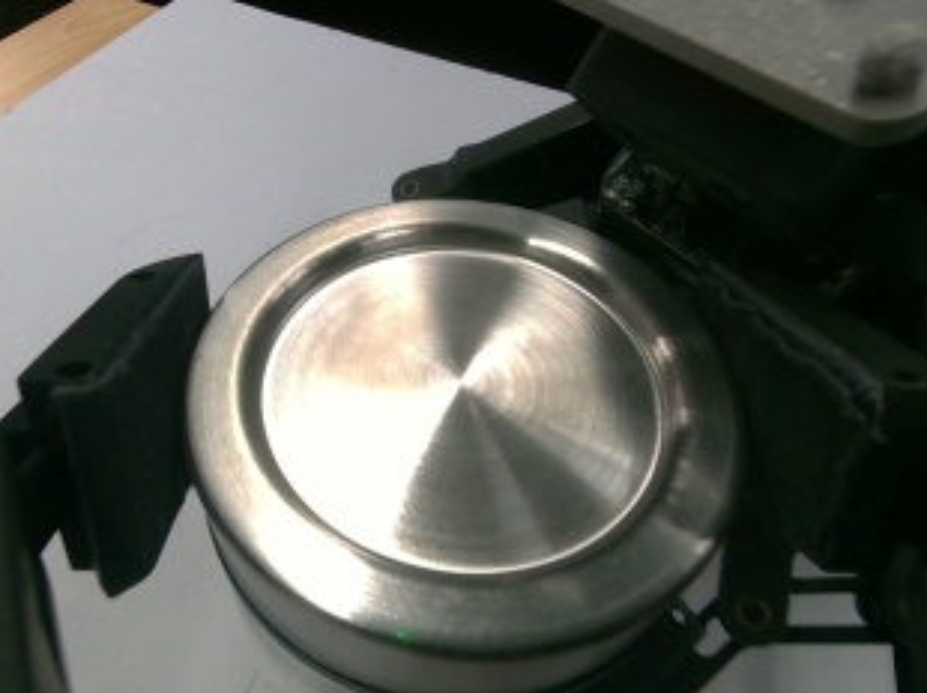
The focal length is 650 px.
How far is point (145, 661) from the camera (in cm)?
20.8
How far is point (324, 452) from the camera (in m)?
0.082
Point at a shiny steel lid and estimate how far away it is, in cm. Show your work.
Location: (456, 419)
Edges: (221, 539), (707, 345)
Size in the image = √((707 - 221)² + (539 - 345)²) = 523 px
Actual size ≈ 7.0 cm
Distance from the camera = focal length × actual size / size in the image = 650 × 7.0 / 523 = 8.7 cm
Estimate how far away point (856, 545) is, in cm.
7.8
